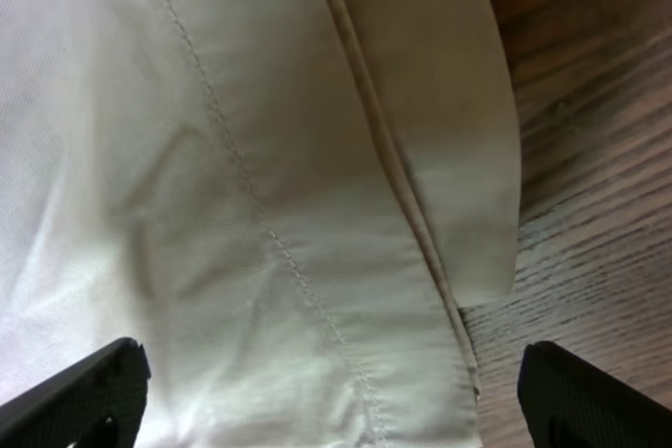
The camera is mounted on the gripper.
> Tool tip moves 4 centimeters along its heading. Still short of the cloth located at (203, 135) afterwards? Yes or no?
No.
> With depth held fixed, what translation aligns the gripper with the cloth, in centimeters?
left 2.9 and up 4.1
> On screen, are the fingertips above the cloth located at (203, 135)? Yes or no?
No.
